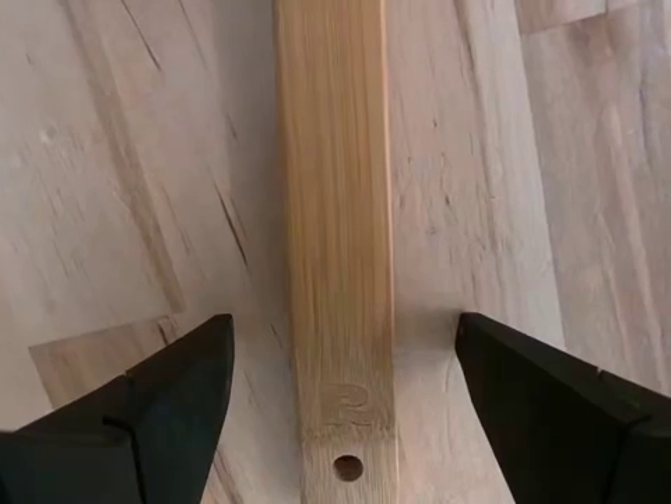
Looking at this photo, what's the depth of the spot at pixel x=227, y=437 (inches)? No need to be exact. It's about 5 inches away.
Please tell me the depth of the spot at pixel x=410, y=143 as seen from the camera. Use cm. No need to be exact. About 10 centimetres from the camera.
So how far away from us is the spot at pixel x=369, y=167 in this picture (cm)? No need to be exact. Somewhere near 10 centimetres.
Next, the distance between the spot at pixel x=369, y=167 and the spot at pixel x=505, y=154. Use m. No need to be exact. It comes to 0.03 metres.
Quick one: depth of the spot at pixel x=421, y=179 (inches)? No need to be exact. I'd estimate 4 inches.
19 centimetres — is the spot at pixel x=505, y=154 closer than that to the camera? Yes
